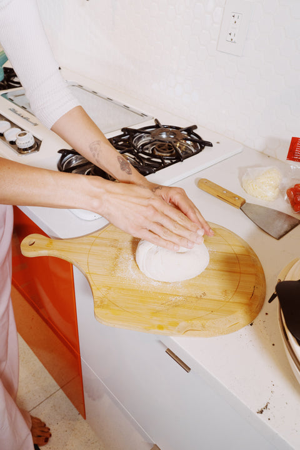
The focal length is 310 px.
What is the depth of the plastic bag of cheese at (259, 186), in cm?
83.9
